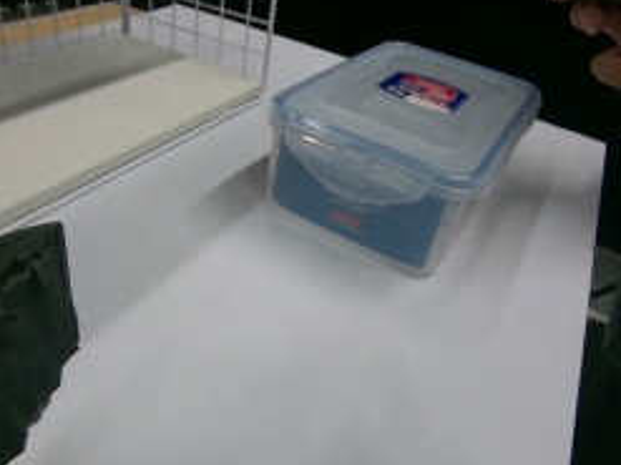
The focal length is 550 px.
Please report the distance between the lens and pixel <49, 421>. (in centimetres)

19.7cm

So how far away from us is pixel <398, 119> in this picture? (in centimetres)

30.6cm

In this image, which is closer: pixel <134, 149> or pixel <463, 340>?

pixel <463, 340>

How far back from the lens is pixel <305, 121>? (in centimetres)

28.9cm

For this image, determine the depth of pixel <169, 410>. (in centimetres)

21.0cm

What's the distance to pixel <358, 280> from the camera position? (in centimetres)

29.5cm

